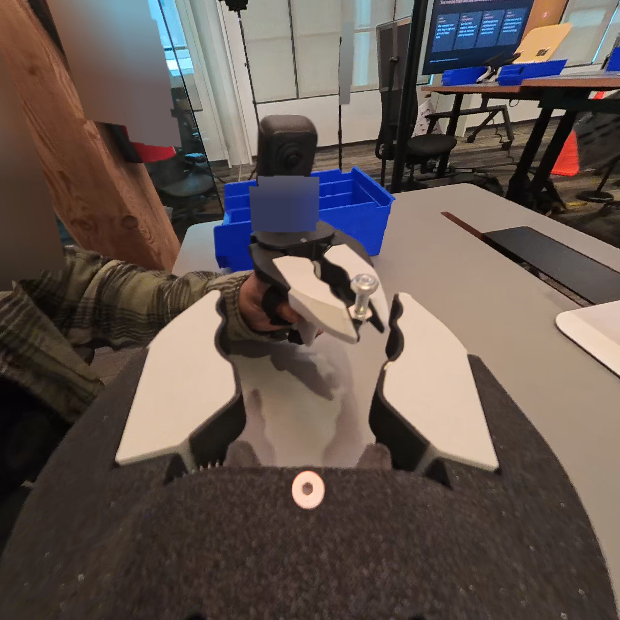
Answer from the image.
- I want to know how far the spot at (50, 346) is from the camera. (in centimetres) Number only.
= 24.6
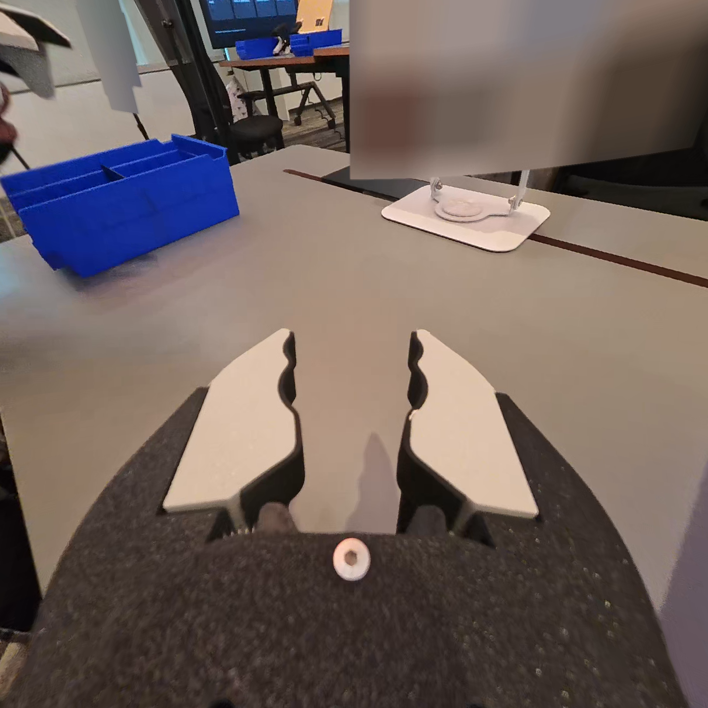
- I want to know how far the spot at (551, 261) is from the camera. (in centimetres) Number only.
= 37.7
